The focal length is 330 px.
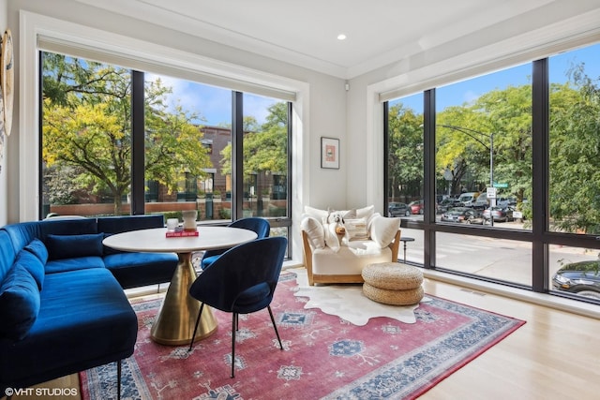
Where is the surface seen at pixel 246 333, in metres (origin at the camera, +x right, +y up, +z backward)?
(-0.41, -1.02, -2.53)

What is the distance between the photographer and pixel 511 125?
348cm

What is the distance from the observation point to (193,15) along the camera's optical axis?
11.3ft

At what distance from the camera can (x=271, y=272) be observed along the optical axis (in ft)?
6.92

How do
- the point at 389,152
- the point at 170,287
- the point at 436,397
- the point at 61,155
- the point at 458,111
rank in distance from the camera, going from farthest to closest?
1. the point at 389,152
2. the point at 458,111
3. the point at 61,155
4. the point at 170,287
5. the point at 436,397

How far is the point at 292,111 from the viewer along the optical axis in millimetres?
4762

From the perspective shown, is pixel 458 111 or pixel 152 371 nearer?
pixel 152 371

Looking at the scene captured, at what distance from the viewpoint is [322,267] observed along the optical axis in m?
3.70

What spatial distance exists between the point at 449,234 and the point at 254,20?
334cm

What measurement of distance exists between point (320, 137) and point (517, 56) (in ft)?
8.04

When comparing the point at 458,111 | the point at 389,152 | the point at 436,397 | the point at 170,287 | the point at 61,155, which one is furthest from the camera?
the point at 389,152

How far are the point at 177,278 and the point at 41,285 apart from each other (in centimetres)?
82

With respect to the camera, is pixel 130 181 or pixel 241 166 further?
pixel 241 166

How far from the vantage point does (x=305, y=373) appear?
199 centimetres

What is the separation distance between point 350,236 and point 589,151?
243cm

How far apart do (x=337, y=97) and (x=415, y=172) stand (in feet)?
5.35

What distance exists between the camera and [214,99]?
4.09m

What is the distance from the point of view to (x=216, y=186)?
4109mm

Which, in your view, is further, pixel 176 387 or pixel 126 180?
pixel 126 180

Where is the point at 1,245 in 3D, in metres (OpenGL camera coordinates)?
(-1.83, -0.28, -2.03)

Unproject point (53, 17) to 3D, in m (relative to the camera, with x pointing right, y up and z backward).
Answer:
(-2.17, 1.61, -2.92)

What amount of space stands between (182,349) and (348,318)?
1332 mm

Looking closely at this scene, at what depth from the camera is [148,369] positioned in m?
2.03
